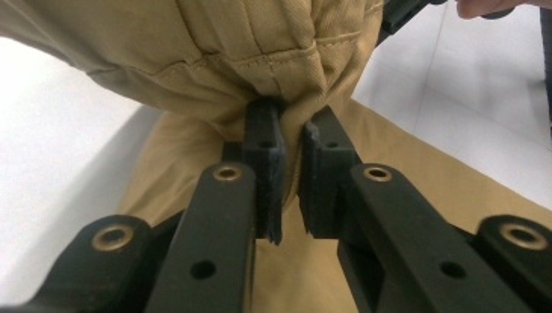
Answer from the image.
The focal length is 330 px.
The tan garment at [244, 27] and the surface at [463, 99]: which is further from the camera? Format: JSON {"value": "surface at [463, 99]"}
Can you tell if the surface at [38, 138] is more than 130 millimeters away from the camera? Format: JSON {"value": true}
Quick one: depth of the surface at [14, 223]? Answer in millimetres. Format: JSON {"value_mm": 141}
